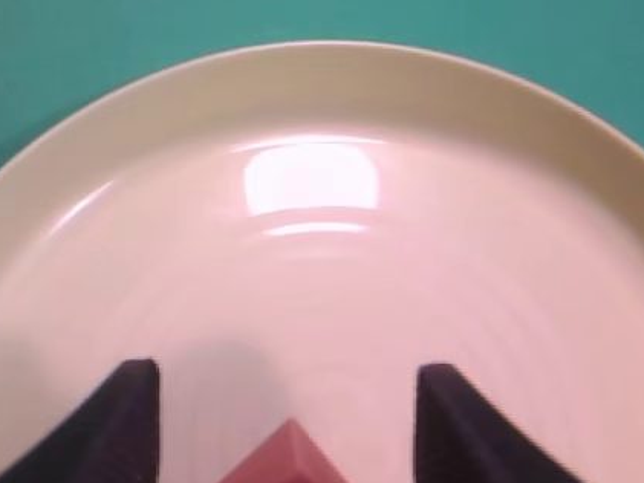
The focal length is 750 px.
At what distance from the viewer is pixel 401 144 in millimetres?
204

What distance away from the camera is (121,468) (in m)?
0.096

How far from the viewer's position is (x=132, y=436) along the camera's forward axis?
0.100m

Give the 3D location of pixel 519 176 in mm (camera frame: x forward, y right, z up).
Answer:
(203, 53, 18)

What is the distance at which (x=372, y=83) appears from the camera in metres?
0.196

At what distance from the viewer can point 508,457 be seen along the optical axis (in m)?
0.089

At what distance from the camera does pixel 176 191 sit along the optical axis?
19.8cm

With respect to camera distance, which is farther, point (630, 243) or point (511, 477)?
point (630, 243)

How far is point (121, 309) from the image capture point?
188 millimetres

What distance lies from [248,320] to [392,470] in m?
0.049

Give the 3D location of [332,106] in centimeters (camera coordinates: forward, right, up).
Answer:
(19.9, 0.3, 3.6)

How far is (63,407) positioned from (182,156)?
0.069 meters

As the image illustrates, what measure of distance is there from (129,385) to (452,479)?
0.044 metres

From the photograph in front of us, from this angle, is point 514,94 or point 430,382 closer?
point 430,382

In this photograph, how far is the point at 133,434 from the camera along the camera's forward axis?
10.0 centimetres

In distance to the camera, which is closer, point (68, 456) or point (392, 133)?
point (68, 456)

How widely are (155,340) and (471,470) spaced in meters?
0.112

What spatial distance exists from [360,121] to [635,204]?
0.240 ft

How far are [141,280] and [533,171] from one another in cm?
10.7

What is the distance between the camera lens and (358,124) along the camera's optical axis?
0.202m

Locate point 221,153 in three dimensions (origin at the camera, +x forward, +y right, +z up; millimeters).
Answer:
(201, -27, 24)
